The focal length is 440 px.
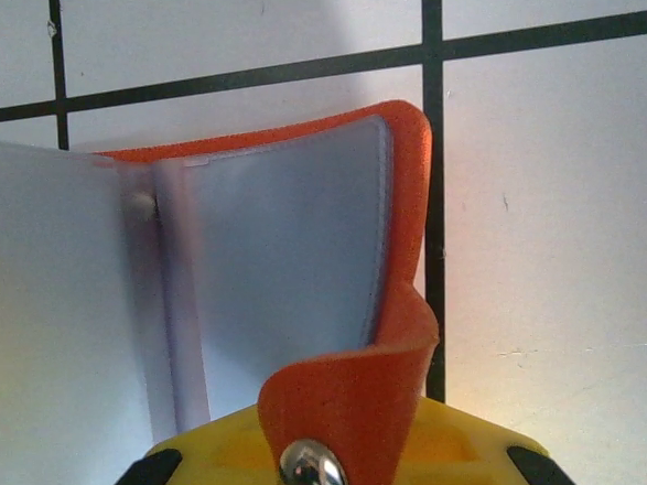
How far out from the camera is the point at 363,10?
0.293 feet

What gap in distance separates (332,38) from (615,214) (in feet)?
0.21

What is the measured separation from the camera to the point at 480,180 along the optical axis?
0.08m

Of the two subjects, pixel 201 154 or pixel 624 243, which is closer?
pixel 624 243

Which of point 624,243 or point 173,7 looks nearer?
point 624,243

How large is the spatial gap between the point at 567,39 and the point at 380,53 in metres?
0.03

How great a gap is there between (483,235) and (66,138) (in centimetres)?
11.1

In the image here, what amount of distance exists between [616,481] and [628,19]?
0.08 meters

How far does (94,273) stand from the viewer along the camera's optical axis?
0.10 m

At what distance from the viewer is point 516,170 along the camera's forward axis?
8.1cm

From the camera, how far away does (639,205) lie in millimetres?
75

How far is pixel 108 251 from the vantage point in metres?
0.10

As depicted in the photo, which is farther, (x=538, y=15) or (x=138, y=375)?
(x=138, y=375)

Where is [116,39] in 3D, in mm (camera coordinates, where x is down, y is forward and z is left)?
(-52, 112, 53)

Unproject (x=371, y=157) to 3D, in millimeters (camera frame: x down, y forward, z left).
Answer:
(-17, 86, -10)

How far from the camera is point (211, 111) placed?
0.10m

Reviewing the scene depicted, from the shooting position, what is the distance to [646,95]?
0.07 m

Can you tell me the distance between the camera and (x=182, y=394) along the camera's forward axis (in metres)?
0.10

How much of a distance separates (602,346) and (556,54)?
5.4 centimetres

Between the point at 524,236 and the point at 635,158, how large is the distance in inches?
0.89

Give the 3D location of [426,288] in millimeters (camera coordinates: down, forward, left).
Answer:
(9, 88, -21)
